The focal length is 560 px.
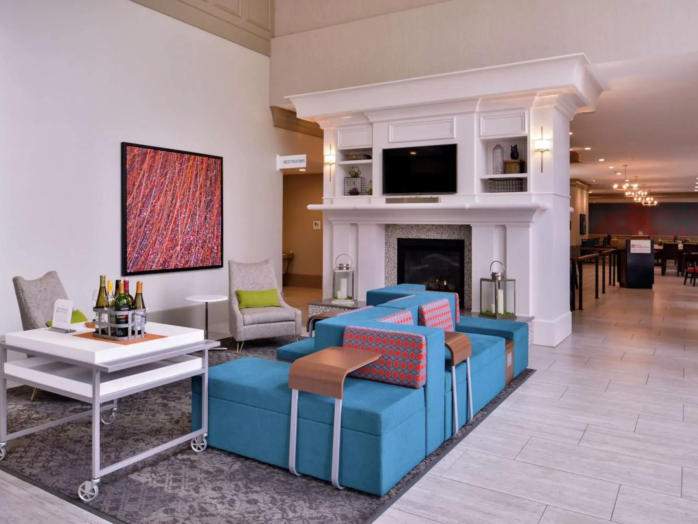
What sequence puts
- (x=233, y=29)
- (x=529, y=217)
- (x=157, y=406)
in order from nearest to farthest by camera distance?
(x=157, y=406), (x=529, y=217), (x=233, y=29)

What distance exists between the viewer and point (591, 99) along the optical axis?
6637mm

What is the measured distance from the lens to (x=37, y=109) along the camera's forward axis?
5568mm

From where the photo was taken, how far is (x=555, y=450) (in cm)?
344

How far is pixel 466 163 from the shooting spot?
22.1 feet

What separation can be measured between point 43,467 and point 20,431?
377mm

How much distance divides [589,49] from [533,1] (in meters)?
0.87

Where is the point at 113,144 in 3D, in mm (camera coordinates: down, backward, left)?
(-1314, -6286, 2637)

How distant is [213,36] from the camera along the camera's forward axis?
24.7ft

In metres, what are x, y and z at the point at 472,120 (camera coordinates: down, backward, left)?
(-1.71, -6.67, -1.49)

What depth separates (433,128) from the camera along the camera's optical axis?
6928 mm

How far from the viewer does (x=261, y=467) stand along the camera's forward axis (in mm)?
3197

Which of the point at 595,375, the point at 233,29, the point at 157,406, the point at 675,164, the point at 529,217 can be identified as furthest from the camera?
the point at 675,164

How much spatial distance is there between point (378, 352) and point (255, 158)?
553 cm

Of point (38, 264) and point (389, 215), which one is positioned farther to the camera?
point (389, 215)

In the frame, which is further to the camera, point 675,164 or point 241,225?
point 675,164

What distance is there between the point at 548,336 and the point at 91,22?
6.19 metres

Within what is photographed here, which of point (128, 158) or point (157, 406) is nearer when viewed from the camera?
point (157, 406)

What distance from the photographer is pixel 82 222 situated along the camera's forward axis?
6.00 metres

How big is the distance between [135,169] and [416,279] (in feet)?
12.5

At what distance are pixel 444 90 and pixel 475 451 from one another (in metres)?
4.49

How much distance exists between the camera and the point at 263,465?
10.6 ft

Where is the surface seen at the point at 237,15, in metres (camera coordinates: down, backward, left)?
(-3.48, -7.90, 1.58)
